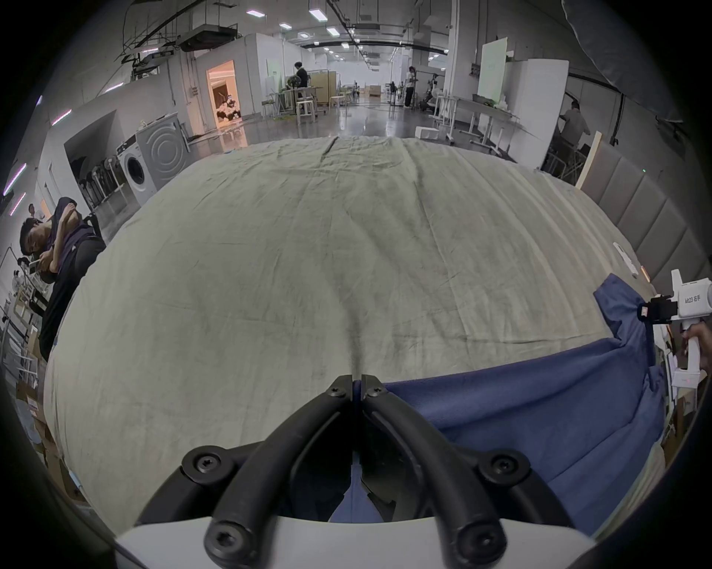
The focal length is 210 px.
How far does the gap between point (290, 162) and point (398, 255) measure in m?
0.43

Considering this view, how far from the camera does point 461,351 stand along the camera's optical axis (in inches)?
7.28

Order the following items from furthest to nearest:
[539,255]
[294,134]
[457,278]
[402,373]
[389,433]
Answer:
[294,134] > [539,255] > [457,278] > [402,373] > [389,433]

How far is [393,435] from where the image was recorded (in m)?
0.06

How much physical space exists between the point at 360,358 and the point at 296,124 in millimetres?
4682

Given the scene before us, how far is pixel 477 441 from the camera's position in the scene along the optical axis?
125mm

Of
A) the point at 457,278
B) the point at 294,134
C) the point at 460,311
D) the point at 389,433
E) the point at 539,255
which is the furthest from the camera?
the point at 294,134

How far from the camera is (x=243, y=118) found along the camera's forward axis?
443.9 centimetres

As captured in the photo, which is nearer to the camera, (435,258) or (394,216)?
(435,258)

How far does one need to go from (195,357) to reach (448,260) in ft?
1.06

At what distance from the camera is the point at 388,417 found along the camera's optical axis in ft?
0.23

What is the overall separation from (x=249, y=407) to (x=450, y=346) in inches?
7.78

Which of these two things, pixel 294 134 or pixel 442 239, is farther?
pixel 294 134

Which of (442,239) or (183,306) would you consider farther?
(442,239)

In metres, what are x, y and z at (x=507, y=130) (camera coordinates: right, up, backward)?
(2.376, 2.435, -2.146)

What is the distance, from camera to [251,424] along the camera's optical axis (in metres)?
0.14

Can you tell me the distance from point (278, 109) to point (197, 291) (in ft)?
20.64

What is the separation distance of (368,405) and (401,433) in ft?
0.07

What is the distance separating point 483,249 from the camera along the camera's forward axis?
0.28 metres

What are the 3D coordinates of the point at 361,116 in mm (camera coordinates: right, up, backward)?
(106, 3533, -3503)

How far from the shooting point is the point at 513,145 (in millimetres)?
2112

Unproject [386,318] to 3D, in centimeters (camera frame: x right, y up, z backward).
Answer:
(3.0, -3.3, -20.9)

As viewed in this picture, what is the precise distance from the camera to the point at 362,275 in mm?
243
